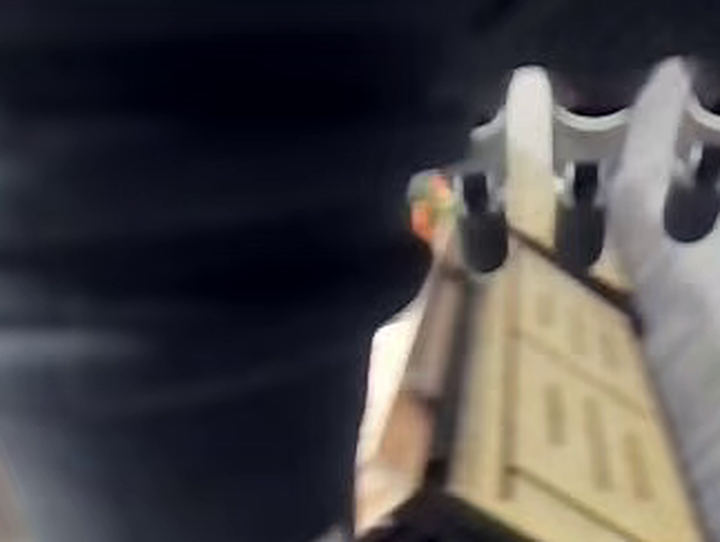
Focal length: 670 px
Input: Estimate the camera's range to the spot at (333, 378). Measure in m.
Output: 0.072 m
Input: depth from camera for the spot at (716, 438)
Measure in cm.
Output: 107.4 cm
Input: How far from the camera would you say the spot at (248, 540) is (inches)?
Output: 2.9 in
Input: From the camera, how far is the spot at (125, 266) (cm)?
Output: 6.1 cm
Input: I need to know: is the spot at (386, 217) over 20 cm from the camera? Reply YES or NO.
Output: NO
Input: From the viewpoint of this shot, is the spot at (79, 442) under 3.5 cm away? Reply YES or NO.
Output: NO
